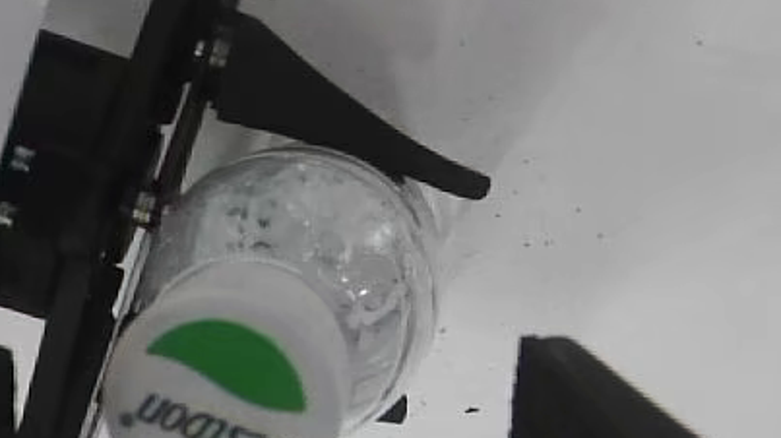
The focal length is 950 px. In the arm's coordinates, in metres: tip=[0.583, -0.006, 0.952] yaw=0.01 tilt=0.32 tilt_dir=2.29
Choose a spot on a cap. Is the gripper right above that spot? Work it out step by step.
Cap: pixel (223, 388)
Where the gripper would land: (266, 412)
Gap right in the picture: about -0.005 m
Gap up in the picture: about 0.003 m
Picture right, in the arm's axes = (cos(yaw), sin(yaw)) = (cos(0.01), sin(0.01)) = (1.000, 0.010)
Picture up, in the arm's axes = (-sin(yaw), cos(yaw)) = (-0.010, 1.000)
Move = gap right * picture right + gap up * picture up = -0.005 * (1.000, 0.010) + 0.003 * (-0.010, 1.000) = (-0.005, 0.003) m
Target = tip + move = (0.583, -0.006) + (-0.005, 0.003) = (0.578, -0.003) m
Length of the move = sqrt((-0.005)^2 + 0.003^2) = 0.006 m
Lined up (within 0.02 m)? 0.006 < 0.02, so yes
